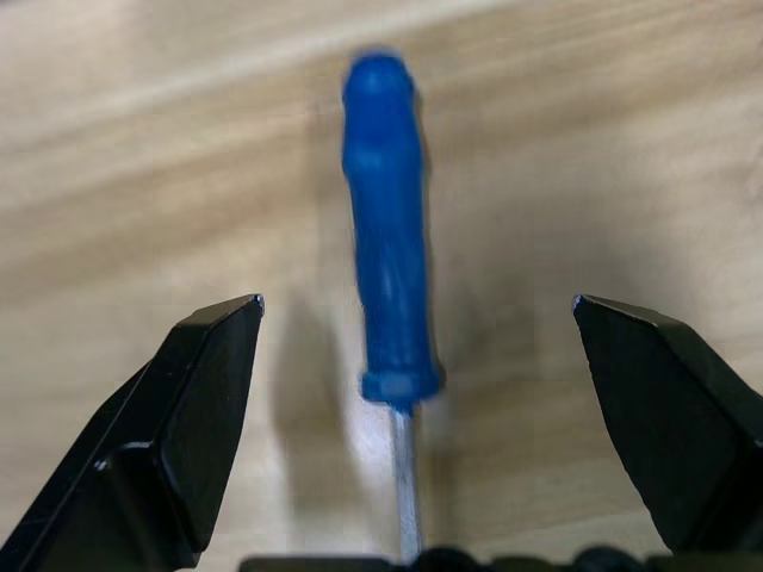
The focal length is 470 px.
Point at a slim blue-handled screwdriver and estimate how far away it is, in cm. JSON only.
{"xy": [383, 161], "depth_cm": 11.4}
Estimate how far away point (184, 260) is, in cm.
13.5
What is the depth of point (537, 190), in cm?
12.5
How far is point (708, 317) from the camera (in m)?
0.117
